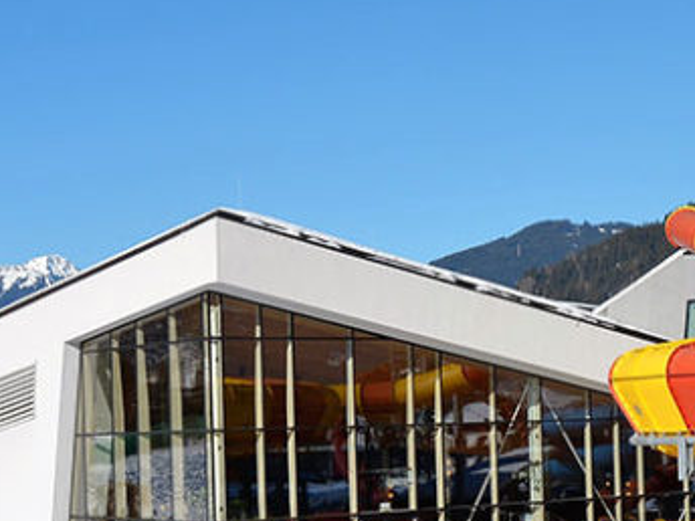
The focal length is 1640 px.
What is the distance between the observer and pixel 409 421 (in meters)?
29.2

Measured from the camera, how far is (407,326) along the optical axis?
29.0 metres

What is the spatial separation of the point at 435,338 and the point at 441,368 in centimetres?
76

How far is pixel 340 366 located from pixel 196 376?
2441 mm

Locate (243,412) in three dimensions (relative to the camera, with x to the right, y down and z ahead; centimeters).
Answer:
(-173, 259, 2821)

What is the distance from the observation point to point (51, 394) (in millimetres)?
30394

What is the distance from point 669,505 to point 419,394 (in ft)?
19.1

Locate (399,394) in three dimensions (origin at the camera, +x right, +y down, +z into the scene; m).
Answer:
(0.92, 2.39, 29.25)

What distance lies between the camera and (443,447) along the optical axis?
29.5 metres

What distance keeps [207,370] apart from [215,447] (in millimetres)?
1331

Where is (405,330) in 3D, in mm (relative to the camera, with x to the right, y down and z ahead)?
(1022, 1229, 29004)

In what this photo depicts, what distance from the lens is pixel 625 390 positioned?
2150cm

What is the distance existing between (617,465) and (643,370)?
10.2 m

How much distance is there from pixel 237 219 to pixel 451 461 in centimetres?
579

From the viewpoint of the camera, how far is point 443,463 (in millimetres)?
29438

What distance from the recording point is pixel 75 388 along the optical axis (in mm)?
30268

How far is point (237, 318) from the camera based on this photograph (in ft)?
93.8

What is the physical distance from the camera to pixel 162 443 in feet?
94.4
